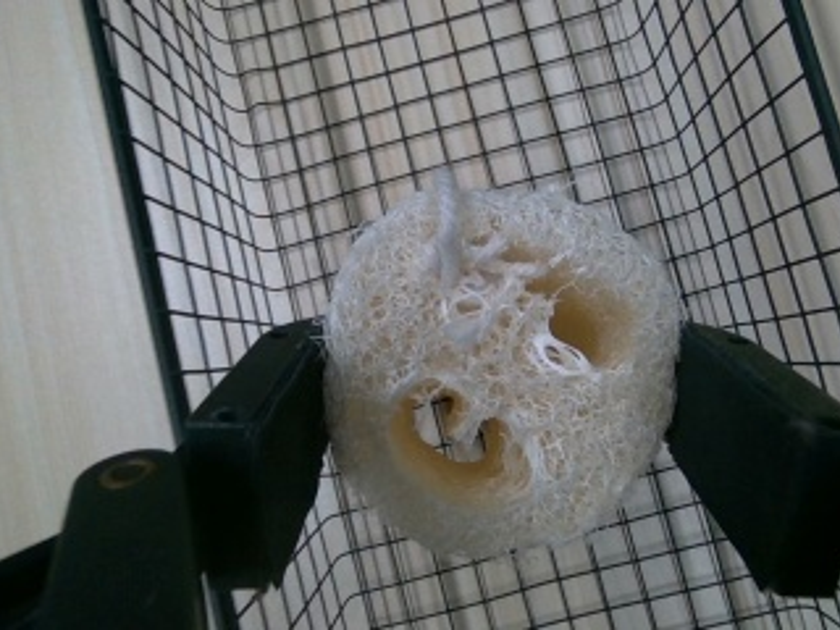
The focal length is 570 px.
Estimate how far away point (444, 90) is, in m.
0.20
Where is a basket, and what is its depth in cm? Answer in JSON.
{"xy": [295, 108], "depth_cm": 20.3}
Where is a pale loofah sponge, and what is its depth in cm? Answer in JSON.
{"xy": [502, 326], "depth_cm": 8.6}
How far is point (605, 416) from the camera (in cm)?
8.7
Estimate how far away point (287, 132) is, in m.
0.20
